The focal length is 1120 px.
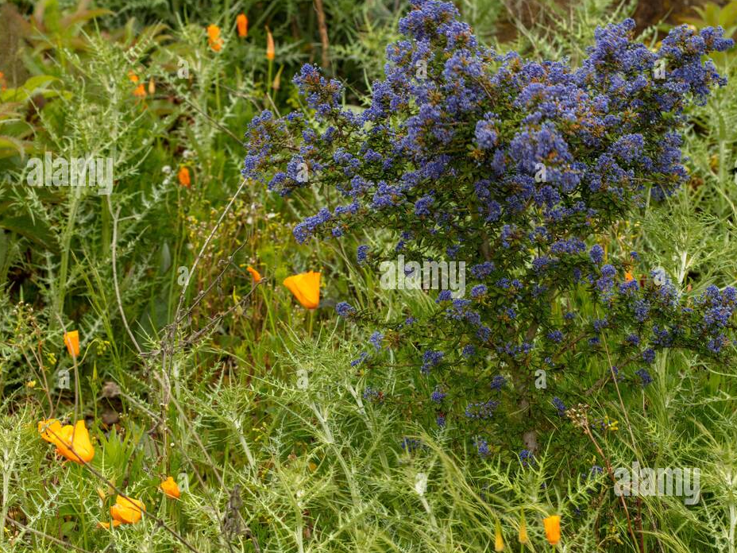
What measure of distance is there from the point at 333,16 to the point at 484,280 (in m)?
3.43

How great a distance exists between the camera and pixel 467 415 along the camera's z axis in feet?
9.49

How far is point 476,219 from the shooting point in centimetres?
284

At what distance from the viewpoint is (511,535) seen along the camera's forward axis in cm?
277

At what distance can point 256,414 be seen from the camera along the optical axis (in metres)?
3.57

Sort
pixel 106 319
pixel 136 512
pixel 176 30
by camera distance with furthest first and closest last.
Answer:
pixel 176 30, pixel 106 319, pixel 136 512

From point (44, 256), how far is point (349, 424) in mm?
1378

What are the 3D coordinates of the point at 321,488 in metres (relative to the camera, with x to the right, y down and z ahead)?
(-0.11, 0.49, 2.59)

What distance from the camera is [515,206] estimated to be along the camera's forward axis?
8.93ft

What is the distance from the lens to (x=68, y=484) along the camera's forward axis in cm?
306

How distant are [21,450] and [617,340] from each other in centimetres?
165

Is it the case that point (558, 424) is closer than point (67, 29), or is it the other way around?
point (558, 424)

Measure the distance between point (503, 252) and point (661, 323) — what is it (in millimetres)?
441

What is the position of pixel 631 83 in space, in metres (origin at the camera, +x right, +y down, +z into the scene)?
(0.66, -0.48, 2.80)

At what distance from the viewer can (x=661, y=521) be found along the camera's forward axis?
278cm

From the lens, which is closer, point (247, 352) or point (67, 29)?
point (247, 352)

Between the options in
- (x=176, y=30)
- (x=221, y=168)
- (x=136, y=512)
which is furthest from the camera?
(x=176, y=30)

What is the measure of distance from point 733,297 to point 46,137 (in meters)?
2.63

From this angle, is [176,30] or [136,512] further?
[176,30]

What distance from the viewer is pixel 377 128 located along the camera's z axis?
293 cm

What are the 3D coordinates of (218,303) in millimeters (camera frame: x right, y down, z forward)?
(-538, 99, 4041)

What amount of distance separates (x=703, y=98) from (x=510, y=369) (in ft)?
2.85

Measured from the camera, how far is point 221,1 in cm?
585
